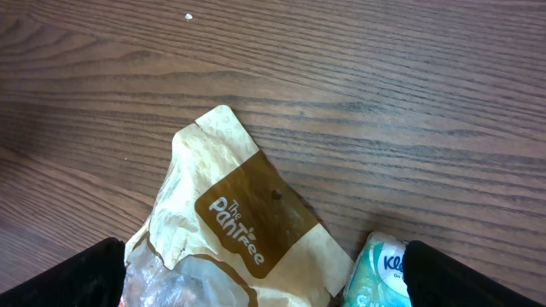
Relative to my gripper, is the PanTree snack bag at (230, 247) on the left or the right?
left
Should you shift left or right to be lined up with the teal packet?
right
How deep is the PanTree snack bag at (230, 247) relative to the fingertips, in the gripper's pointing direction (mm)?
approx. 64 millimetres
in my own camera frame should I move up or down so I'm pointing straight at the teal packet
down
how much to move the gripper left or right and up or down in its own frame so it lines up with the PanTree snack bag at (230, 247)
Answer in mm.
26 millimetres left / 58 millimetres down
